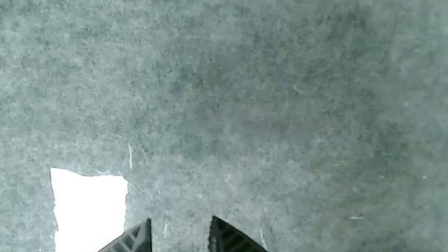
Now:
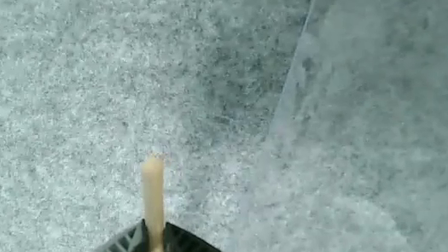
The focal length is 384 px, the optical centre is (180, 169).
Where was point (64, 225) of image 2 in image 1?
out of view
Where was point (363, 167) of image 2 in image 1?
out of view
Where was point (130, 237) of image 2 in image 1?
on the gripper
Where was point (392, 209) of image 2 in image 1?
out of view
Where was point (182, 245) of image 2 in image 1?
on the gripper
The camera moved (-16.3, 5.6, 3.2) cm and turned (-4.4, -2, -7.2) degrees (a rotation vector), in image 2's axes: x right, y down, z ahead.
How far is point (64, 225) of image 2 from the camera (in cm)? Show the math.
Match in image 1: out of view, so can't triangulate
Depth ~ 19.1 cm
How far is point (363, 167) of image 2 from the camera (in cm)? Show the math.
Match in image 1: out of view, so can't triangulate
Depth ~ 16.9 cm
